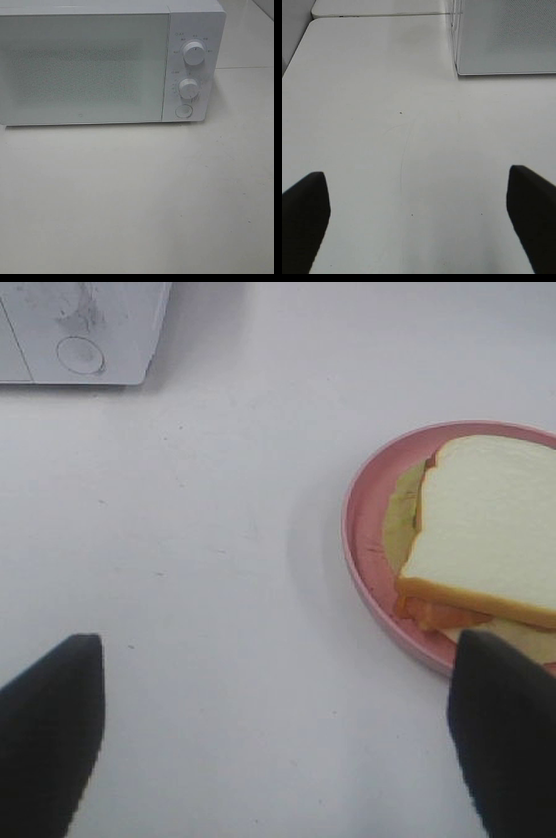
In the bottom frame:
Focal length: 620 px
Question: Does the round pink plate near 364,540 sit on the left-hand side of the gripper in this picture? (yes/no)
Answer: No

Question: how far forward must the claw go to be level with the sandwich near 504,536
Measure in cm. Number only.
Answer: 23.9

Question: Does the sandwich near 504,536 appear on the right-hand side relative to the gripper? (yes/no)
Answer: Yes

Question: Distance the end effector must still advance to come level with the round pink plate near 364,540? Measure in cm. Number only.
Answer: 28.9

